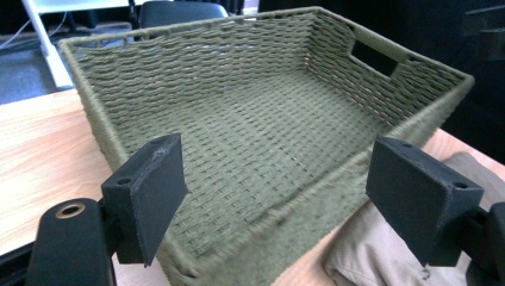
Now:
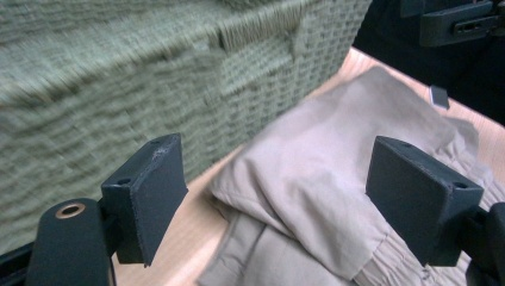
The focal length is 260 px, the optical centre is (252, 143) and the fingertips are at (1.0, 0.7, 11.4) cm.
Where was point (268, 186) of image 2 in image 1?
[388, 272]
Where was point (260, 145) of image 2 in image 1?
[375, 232]
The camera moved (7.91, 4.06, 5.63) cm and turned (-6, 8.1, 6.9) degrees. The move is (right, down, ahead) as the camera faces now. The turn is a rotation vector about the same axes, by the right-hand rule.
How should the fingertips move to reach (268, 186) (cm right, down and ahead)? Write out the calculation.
Same point in image 1: (388, 272)
Lens distortion: small
Corrected for the turn = (388, 272) rotated by (6, -8.1, -6.9) degrees = (351, 220)
Disparity in x = 351 − 268 = 83 px
Pixels from centre = 351 − 252 = 99 px
Depth = (focal length × move right − pixels from centre × move ahead) ÷ disparity = (260 × 7.91 − 99 × 5.63) ÷ 83 = (2056.6 − 557.37) ÷ 83 = 1499.23 ÷ 83 = 18.1 cm
Right of the camera = (x − centre x) × depth ÷ focal length = (268 − 252) × 18.1 ÷ 260 = 1.1 cm
Down from the camera = (y − centre y) × depth ÷ focal length = (186 − 143) × 18.1 ÷ 260 = 3.0 cm
From the fingertips = (right, down, depth) − fingertips = (1.1, 3.0, 18.1) − (1.0, 0.7, 11.4) = (0.1, 2.3, 6.7) cm
Would closing now pinch that exact spot? no
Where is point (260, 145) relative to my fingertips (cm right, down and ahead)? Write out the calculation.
Same point in image 1: (375, 232)
Lens distortion: small
Corrected for the turn = (375, 232) rotated by (6, -8.1, -6.9) degrees = (337, 187)
Disparity in x = 337 − 260 = 77 px
Pixels from centre = 337 − 252 = 85 px
Depth = (focal length × move right − pixels from centre × move ahead) ÷ disparity = (260 × 7.91 − 85 × 5.63) ÷ 77 = (2056.6 − 478.55) ÷ 77 = 1578.05 ÷ 77 = 20.5 cm
Right of the camera = (x − centre x) × depth ÷ focal length = (260 − 252) × 20.5 ÷ 260 = 0.6 cm
Down from the camera = (y − centre y) × depth ÷ focal length = (145 − 143) × 20.5 ÷ 260 = 0.2 cm
From the fingertips = (right, down, depth) − fingertips = (0.6, 0.2, 20.5) − (1.0, 0.7, 11.4) = (-0.4, -0.5, 9.1) cm
Would closing now pinch that exact spot? no
